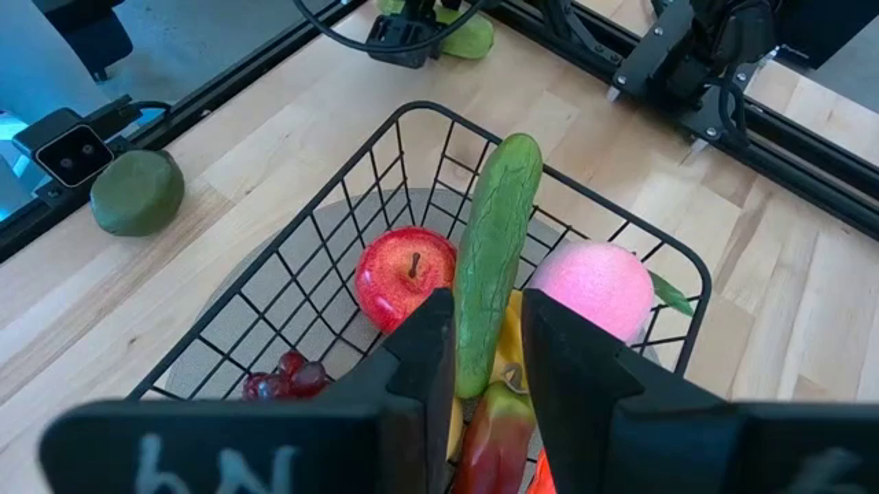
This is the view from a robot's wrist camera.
<question>If rows were numbered upward starting from the bottom edge, which of the red apple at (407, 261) or the cucumber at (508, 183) would be in a lower-numbered row?</question>
<answer>the red apple</answer>
<question>Pulling a blind down over this picture from the top, which disappears first: the cucumber or the red apple?</question>
<answer>the cucumber</answer>
